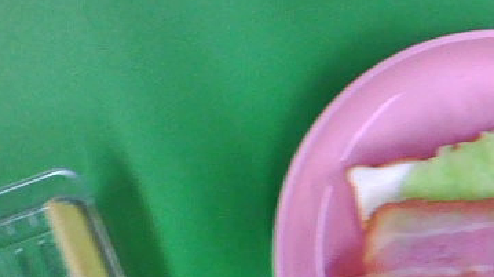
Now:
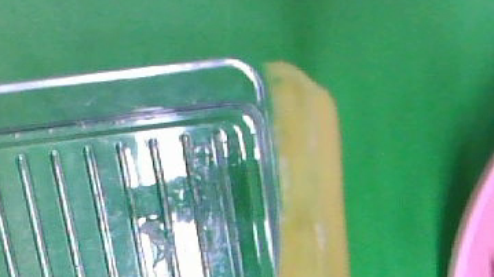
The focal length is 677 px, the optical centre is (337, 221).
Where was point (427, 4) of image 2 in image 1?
[223, 98]
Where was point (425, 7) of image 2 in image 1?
[223, 100]
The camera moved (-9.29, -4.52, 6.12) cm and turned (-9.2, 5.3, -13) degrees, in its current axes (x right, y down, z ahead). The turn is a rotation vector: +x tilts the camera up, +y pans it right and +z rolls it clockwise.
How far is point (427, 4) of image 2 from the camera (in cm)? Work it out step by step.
Match in image 1: (223, 98)
Lens distortion: small
Without the rotation = (223, 98) rotated by (9.2, -5.3, 13) degrees = (197, -53)
Shift in x = 197 - 427 = -230 px
Pixels from centre = 197 - 337 = -140 px
Depth = (focal length * move right - pixels from centre * move ahead) / shift = (677 * (-9.29) - (-140) * 6.12) / (-230) = (-6289.33 - (-856.8)) / (-230) = -5432.53 / (-230) = 23.6 cm
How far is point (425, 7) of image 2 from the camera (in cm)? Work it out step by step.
Match in image 1: (223, 100)
Lens distortion: small
Without the rotation = (223, 100) rotated by (9.2, -5.3, 13) degrees = (196, -51)
Shift in x = 196 - 425 = -229 px
Pixels from centre = 196 - 337 = -141 px
Depth = (focal length * move right - pixels from centre * move ahead) / shift = (677 * (-9.29) - (-141) * 6.12) / (-229) = (-6289.33 - (-862.92)) / (-229) = -5426.41 / (-229) = 23.7 cm
